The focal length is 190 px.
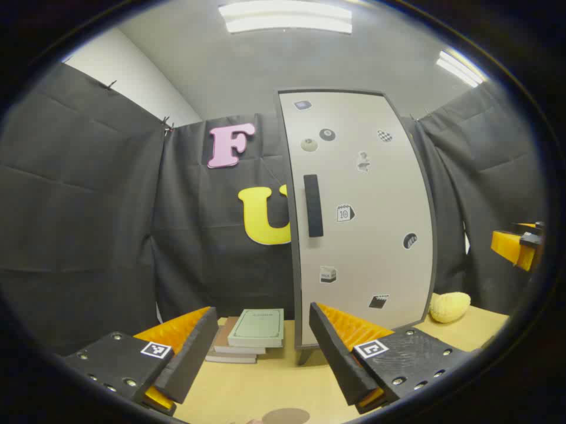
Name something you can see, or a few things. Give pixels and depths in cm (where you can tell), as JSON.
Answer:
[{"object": "round brown coaster", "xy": [286, 416]}, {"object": "wooden table", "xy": [252, 388]}, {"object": "tall pale cabinet", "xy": [364, 218], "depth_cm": 42.3}]

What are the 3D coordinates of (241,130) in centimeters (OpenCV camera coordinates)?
(-25.4, -59.8, 108.6)

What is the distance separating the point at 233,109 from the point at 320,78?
1.40 m

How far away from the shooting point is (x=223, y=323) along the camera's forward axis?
2.515ft

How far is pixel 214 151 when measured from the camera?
3.388 ft

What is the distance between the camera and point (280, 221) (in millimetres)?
922

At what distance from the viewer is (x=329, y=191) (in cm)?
44.3

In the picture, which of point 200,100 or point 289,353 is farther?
point 200,100

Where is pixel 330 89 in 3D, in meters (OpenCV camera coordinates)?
(0.182, -0.485, 0.517)

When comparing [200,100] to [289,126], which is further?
[200,100]

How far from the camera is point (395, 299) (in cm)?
38.7

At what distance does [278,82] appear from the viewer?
1.90 m

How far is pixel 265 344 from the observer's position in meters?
0.46

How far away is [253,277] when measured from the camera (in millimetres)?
875

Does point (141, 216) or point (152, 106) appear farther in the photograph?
point (152, 106)

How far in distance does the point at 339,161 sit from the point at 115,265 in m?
1.01

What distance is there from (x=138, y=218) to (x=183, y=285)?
0.49 m

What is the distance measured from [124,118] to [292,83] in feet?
6.89
